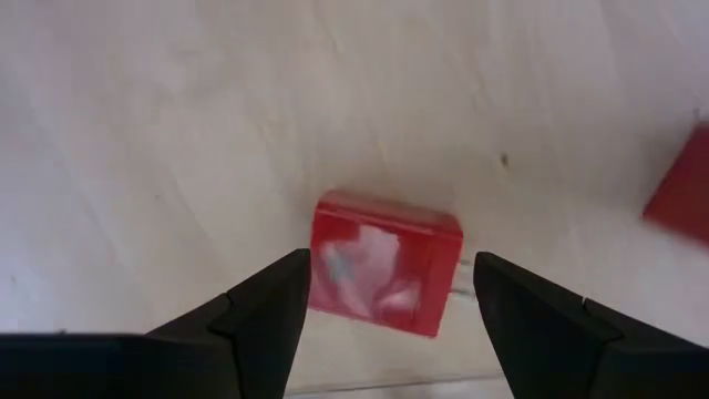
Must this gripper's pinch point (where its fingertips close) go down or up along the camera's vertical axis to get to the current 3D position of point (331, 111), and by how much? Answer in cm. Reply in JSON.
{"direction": "up", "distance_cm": 5.8}

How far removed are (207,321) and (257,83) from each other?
11.7 centimetres

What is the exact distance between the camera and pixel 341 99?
0.151m

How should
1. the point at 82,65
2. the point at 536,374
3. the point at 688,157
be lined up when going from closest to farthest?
the point at 536,374 → the point at 688,157 → the point at 82,65

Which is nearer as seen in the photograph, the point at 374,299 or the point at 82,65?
the point at 374,299

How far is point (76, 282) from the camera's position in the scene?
18.9cm

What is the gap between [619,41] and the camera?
0.134m

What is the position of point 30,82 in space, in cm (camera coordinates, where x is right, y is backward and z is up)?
(-15.3, -16.6, 5.6)

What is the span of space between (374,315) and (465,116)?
0.288ft

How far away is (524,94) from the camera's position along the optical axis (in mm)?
142

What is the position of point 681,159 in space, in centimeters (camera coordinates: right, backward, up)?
(12.5, -13.7, 1.7)

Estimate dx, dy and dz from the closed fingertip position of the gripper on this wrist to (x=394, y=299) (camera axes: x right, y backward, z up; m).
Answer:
(0.004, -0.029, -0.018)

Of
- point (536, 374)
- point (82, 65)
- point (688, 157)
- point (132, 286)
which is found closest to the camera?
point (536, 374)

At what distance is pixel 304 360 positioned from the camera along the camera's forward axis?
0.181 meters

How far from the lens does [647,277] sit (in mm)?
151

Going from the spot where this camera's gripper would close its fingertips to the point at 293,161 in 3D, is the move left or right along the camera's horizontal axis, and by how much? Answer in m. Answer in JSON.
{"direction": "left", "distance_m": 0.039}

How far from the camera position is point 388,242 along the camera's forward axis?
0.441 feet

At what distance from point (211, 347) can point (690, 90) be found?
180 millimetres

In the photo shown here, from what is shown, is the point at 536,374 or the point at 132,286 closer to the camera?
the point at 536,374

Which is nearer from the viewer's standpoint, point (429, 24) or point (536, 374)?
point (536, 374)

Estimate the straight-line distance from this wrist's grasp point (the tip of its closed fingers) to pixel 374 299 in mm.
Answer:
35

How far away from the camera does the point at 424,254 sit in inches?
5.24

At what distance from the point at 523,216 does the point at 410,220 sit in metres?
0.052

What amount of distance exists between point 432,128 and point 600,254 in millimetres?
90

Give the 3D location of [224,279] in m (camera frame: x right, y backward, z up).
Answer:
(-0.066, -0.177, -0.038)

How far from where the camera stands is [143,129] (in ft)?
0.540

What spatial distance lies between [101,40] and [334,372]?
19.0 centimetres
